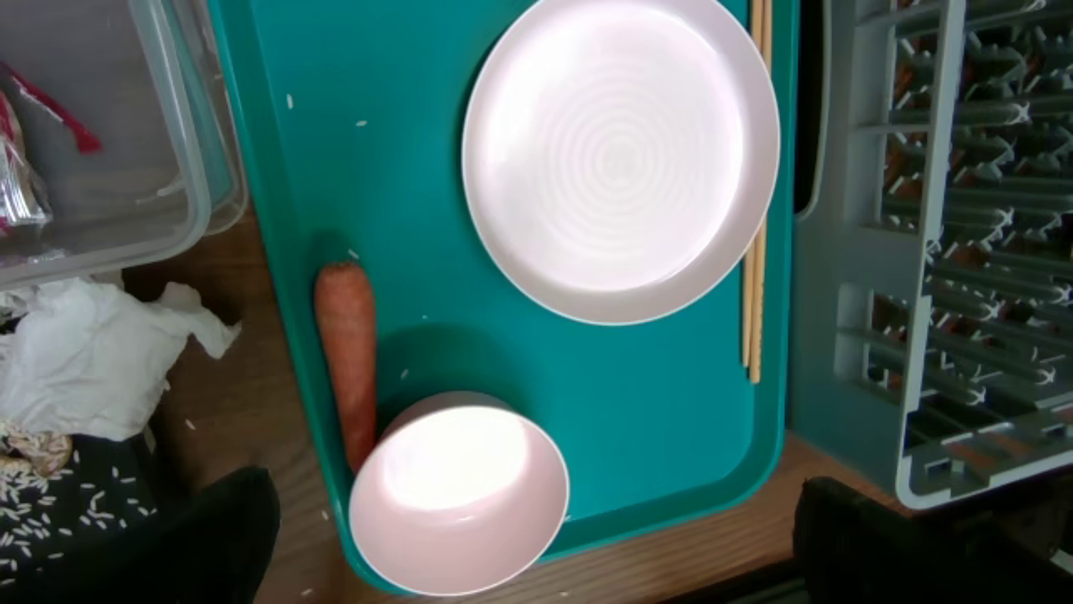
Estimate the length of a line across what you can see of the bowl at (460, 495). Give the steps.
Real size ≈ 11.4 cm
Edge pixels: (378, 445), (539, 555)
Size in the image = sqrt((539 - 378)^2 + (555 - 445)^2) = 195 px
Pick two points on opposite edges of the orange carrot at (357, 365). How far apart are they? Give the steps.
Real size ≈ 2.4 cm
Edge pixels: (328, 369), (375, 363)
Size in the image = sqrt((375 - 328)^2 + (369 - 363)^2) = 47 px
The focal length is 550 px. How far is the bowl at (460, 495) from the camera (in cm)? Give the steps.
Distance = focal length * real size / size in the image = 550 * 11.4 / 195 = 32.2 cm
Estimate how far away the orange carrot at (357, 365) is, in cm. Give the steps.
Distance = focal length * real size / size in the image = 550 * 2.4 / 47 = 28.1 cm
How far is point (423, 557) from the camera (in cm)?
31.8
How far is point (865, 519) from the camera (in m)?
0.077
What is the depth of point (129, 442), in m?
0.285
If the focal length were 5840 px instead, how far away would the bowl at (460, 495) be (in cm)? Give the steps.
Distance = focal length * real size / size in the image = 5840 * 11.4 / 195 = 341.4 cm
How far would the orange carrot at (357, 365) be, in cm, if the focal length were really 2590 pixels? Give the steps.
Distance = focal length * real size / size in the image = 2590 * 2.4 / 47 = 132.3 cm
